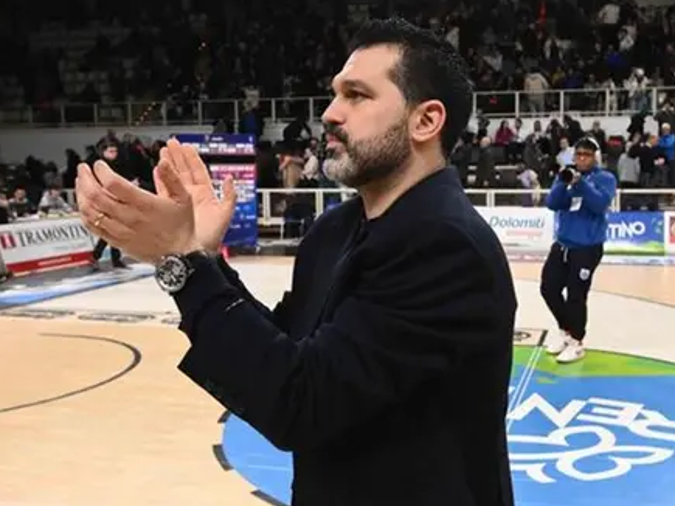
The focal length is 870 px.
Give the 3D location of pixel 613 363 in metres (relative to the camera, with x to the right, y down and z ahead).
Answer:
(2.26, 0.91, 6.97)

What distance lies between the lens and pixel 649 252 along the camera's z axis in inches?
591

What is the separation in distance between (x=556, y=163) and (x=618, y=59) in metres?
5.80

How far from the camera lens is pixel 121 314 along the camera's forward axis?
33.3 feet

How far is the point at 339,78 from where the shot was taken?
1.62 m

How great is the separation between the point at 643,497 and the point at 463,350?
3179 millimetres

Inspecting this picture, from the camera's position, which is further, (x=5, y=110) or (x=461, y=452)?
(x=5, y=110)

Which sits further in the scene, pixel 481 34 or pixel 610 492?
pixel 481 34

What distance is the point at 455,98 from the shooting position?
5.32ft

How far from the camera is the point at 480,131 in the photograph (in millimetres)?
19365

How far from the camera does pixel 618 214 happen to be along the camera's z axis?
50.3ft

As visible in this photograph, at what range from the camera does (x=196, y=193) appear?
1531 millimetres

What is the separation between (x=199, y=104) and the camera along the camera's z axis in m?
24.3

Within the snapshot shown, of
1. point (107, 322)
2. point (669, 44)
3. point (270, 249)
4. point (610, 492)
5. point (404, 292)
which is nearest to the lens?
point (404, 292)

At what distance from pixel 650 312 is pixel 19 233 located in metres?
9.70

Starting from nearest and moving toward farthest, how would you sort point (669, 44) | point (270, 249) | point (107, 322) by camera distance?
point (107, 322) < point (270, 249) < point (669, 44)

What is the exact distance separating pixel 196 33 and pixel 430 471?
28.1 meters

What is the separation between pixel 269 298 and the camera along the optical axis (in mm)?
10907

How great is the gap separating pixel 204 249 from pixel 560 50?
23.2 metres

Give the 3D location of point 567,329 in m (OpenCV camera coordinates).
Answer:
(1.93, 0.65, 7.20)

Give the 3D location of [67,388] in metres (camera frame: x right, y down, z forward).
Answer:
(-2.02, 1.03, 6.91)

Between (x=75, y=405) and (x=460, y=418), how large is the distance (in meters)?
5.33

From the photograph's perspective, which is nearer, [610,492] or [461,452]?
[461,452]
